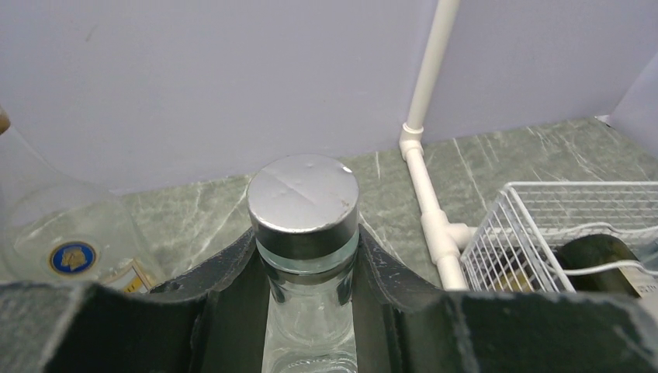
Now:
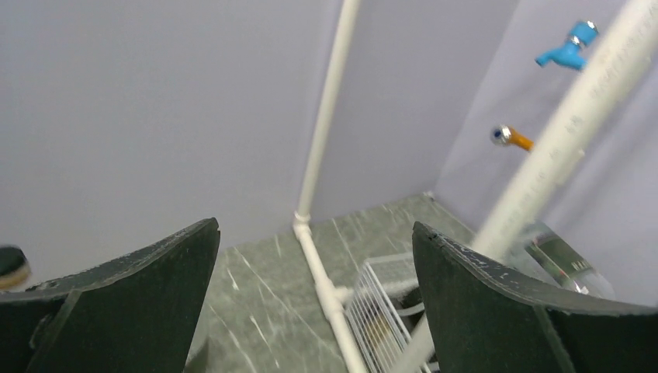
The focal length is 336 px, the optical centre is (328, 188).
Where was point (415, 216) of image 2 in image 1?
[578, 145]
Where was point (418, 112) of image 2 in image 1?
out of view
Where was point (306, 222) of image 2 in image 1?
[417, 137]
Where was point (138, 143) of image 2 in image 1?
[196, 0]
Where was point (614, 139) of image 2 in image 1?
out of view
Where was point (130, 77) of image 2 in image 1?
out of view
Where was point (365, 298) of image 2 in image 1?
[500, 244]
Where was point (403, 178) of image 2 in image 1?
[566, 88]
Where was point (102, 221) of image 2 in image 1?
[168, 110]
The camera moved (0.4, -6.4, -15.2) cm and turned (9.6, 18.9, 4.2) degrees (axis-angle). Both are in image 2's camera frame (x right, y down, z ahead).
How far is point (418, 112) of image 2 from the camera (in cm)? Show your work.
Same point in image 1: out of view, so can't triangulate
Depth ≈ 76.8 cm
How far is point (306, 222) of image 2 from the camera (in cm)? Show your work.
Same point in image 1: (417, 137)
Lens distortion: small
With the camera's turn undone = (417, 137) rotated by (-9.6, -18.9, -4.2) degrees = (302, 193)
Shift in y = 193 - 222 = -29 px
Pixels from centre = 193 - 188 = 5 px
Depth = (focal length · move down - pixels from centre · move ahead) / shift = (336 · (-6.4) - 5 · (-15.2)) / (-29) = (-2150.4 - (-76)) / (-29) = -2074.4 / (-29) = 71.5 cm
